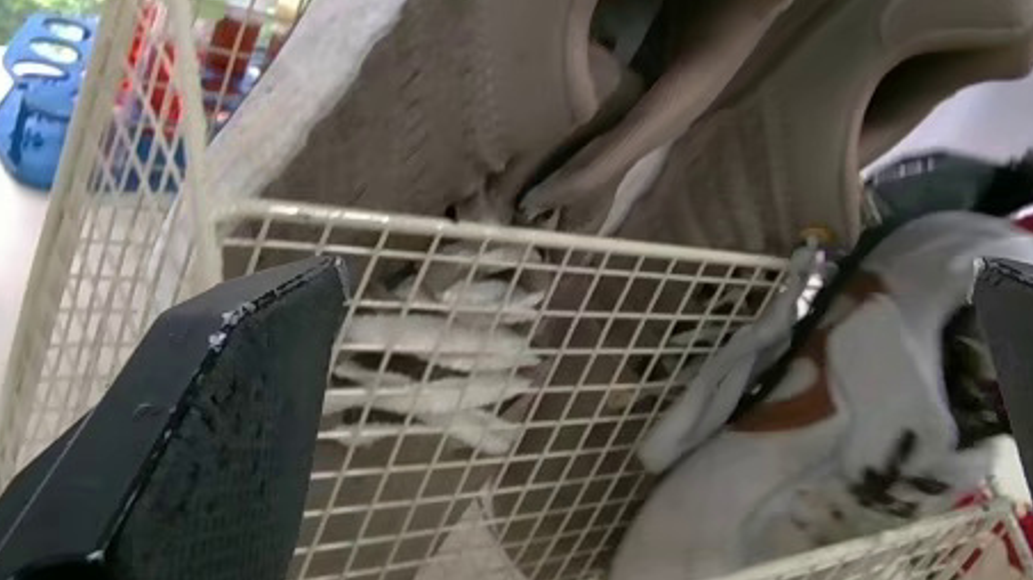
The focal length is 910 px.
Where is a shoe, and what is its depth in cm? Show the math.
Location: (853, 448)
Edge pixels: (782, 375), (932, 512)
Apparent size = √((932 − 782)² + (512 − 375)²) = 203 px
Real size ≈ 5.2 cm
Distance from the camera = focal length × real size / apparent size = 910 × 5.2 / 203 = 23.3 cm
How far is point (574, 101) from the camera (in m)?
0.178
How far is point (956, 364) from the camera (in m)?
0.227
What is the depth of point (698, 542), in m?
0.260
